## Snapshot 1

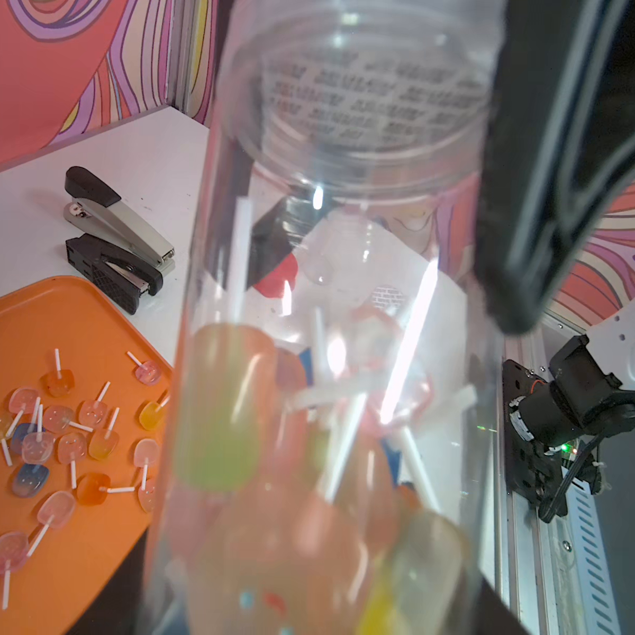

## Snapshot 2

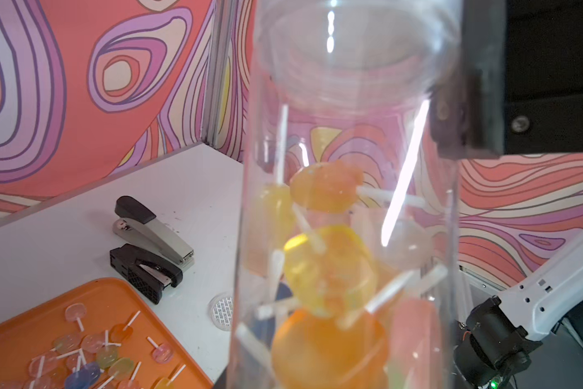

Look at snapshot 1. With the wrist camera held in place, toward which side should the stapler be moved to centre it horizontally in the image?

right

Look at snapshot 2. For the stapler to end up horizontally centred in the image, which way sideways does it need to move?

right

